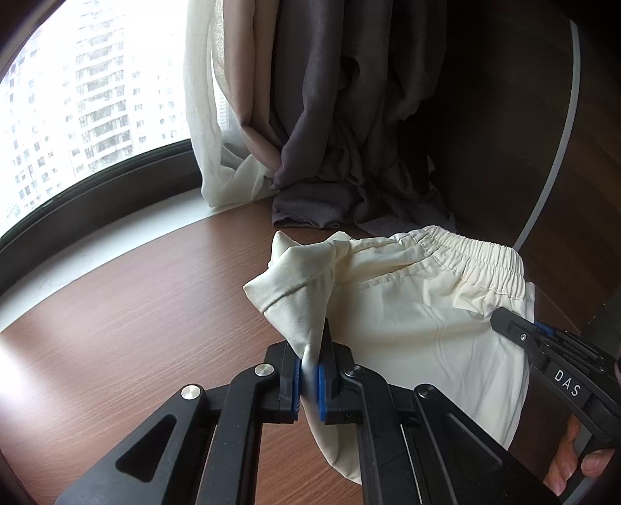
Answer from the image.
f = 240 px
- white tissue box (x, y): can't see any white tissue box
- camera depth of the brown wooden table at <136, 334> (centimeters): 20
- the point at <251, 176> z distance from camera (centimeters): 39
